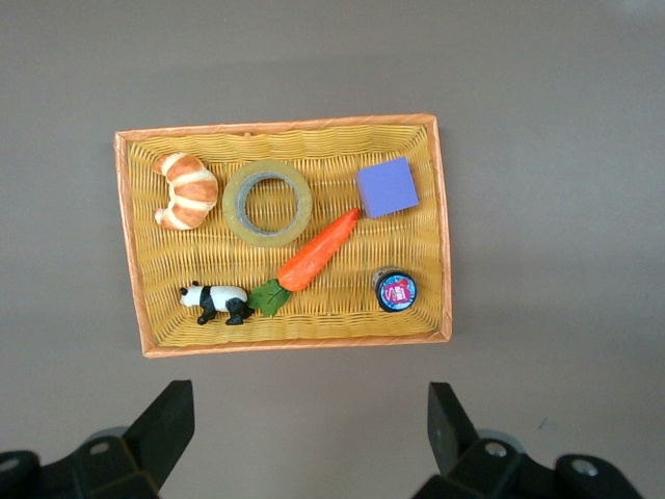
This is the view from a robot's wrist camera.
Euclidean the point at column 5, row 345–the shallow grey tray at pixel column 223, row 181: no shallow grey tray in view
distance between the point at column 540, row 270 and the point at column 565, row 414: 22 cm
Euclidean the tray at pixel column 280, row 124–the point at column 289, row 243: 16 cm
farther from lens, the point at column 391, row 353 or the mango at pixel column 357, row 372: mango not found
